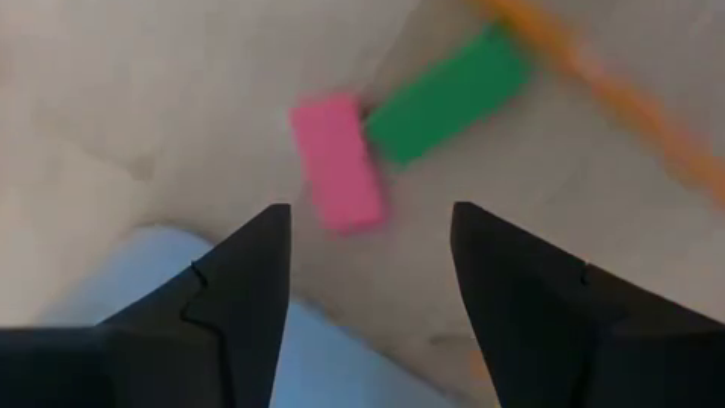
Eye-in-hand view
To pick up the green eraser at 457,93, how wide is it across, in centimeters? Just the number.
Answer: 2.1
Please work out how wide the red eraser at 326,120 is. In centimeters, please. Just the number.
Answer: 2.1
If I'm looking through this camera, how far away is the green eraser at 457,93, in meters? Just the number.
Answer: 0.144
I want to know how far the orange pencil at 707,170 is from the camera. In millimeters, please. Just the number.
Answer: 151
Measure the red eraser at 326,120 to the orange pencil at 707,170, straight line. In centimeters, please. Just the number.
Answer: 12.0
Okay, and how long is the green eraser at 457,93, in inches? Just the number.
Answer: 2.0
